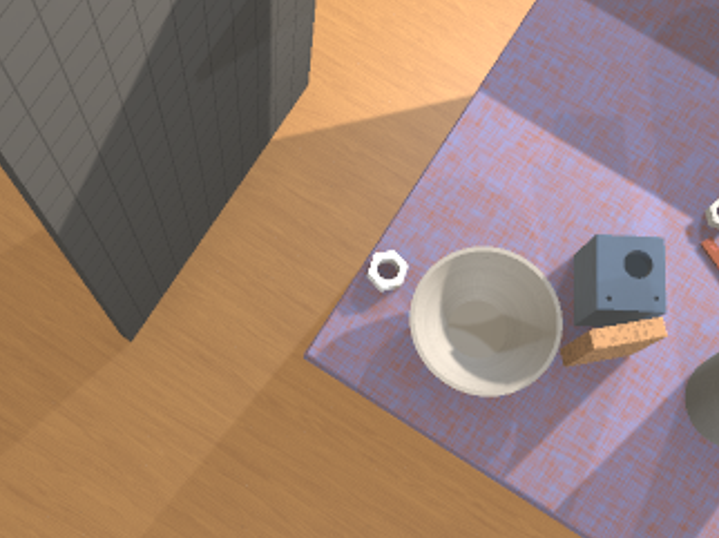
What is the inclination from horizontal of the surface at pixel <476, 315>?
0°.

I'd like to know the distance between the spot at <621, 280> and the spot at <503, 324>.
117 mm.

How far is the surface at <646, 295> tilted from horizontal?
1°.

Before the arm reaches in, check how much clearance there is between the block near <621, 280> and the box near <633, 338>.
9 mm.

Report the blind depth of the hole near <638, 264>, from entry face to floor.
15 mm.

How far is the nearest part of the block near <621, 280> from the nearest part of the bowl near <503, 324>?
22 mm.

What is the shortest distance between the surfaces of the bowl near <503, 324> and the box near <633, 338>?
10 mm.

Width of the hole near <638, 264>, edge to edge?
25 mm.

